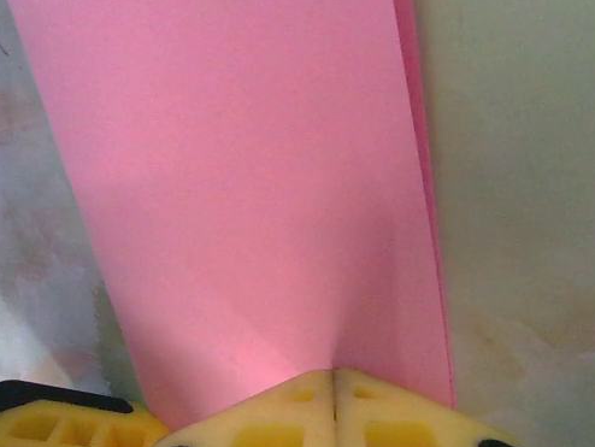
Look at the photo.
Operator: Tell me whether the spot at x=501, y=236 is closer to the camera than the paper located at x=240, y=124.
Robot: Yes
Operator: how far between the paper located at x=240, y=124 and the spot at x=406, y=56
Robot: 37 mm
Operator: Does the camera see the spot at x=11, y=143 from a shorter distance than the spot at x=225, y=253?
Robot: No
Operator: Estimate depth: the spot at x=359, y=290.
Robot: 86 mm
